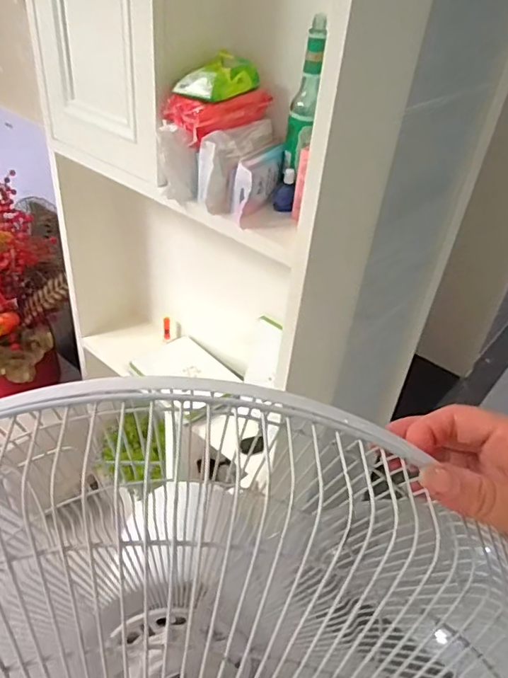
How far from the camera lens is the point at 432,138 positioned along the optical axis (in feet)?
2.776

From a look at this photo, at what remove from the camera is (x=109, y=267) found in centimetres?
113.2

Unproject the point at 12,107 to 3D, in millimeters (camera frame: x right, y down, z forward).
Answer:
(-619, -593, 1333)

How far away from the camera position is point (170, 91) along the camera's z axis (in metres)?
0.707

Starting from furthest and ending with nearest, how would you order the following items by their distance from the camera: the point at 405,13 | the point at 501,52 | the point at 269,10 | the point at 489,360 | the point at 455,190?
the point at 489,360 > the point at 455,190 > the point at 501,52 > the point at 269,10 > the point at 405,13

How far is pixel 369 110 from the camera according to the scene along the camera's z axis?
0.680 m

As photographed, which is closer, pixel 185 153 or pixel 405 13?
pixel 405 13

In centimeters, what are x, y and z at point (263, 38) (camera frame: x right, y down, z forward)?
(1.3, -42.1, 73.0)

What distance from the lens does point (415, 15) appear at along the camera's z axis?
1.956 feet

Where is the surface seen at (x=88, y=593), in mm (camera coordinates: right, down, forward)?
(-113, 173, 354)

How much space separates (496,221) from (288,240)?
5.076 feet

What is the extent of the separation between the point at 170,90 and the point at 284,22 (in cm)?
18.6

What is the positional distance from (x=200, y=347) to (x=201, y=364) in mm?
59

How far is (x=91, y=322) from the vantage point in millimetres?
1172

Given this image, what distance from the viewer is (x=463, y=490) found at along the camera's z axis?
8.76 inches

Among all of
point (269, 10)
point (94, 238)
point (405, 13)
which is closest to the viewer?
point (405, 13)

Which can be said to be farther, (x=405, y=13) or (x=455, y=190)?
(x=455, y=190)

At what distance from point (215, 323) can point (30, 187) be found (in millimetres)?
664

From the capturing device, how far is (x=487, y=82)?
0.876 metres

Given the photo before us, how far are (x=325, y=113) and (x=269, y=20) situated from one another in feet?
0.883

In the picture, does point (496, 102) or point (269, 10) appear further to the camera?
point (496, 102)

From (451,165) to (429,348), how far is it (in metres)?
1.309

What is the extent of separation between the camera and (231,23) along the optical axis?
0.712 metres
